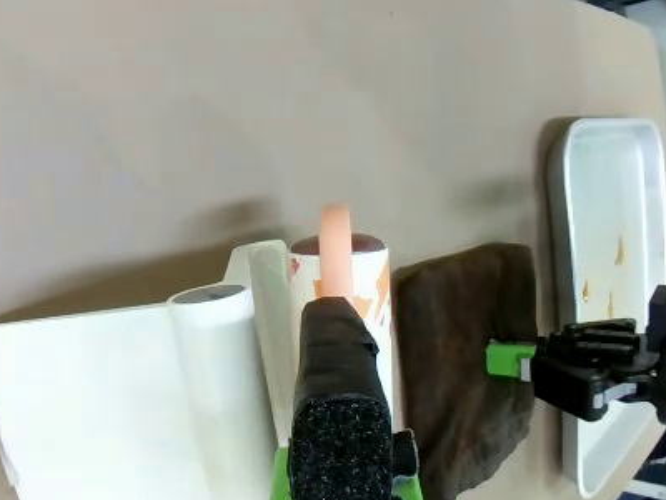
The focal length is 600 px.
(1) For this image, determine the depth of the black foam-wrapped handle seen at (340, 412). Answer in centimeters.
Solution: ~10.8 cm
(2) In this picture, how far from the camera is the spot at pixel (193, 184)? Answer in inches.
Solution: ~10.3 in
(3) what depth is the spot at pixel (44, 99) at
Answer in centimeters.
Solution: ~21.2 cm
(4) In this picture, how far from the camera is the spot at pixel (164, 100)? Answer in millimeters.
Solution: ~249 mm
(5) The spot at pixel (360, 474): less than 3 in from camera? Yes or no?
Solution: no
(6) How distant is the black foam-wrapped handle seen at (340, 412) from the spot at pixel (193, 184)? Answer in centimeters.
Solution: ~17.5 cm
